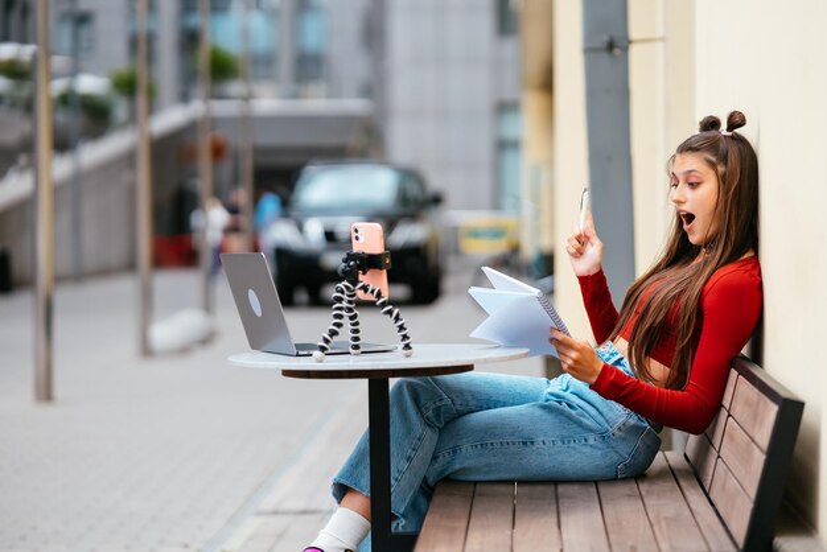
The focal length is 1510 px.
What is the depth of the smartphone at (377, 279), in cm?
448.8
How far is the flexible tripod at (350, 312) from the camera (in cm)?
443.4
